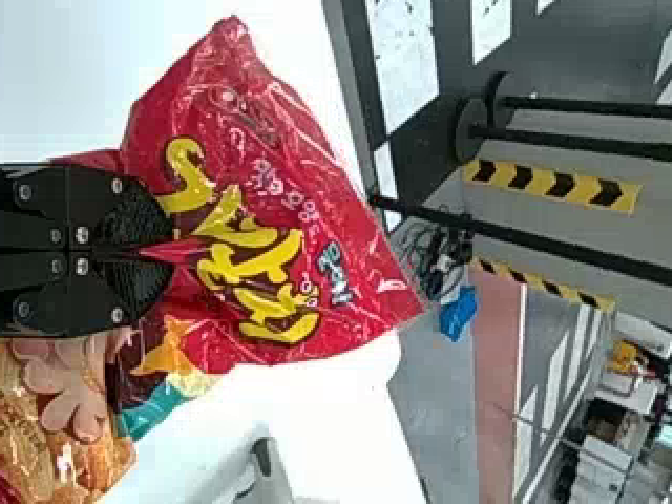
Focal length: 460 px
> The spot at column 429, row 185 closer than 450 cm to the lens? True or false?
true
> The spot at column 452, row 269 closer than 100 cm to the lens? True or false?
false
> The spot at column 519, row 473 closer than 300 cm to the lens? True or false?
false
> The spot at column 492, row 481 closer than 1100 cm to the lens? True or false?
true
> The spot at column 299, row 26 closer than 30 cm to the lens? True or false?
false
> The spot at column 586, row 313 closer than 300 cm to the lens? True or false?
false
